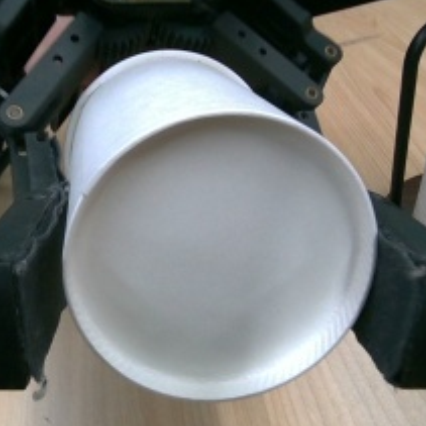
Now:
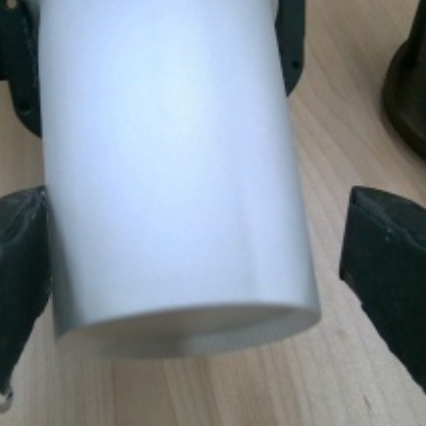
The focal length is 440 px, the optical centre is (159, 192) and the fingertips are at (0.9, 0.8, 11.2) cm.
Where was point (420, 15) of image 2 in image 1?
[397, 169]
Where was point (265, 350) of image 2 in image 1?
out of view
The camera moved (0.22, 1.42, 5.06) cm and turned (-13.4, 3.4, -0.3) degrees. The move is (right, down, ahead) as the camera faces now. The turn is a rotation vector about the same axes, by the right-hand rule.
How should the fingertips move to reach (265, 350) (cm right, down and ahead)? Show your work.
Match in image 1: out of view, so can't triangulate
Depth: about 17.1 cm
Right of the camera = (x - centre x) * depth / focal length = (265 - 159) * 17.1 / 440 = 4.1 cm
Down from the camera = (y - centre y) * depth / focal length = (350 - 192) * 17.1 / 440 = 6.1 cm
Offset = (right, down, depth) - fingertips = (4.1, 6.1, 17.1) - (0.9, 0.8, 11.2) = (3.2, 5.3, 5.9) cm
Would closing now pinch that exact spot? no
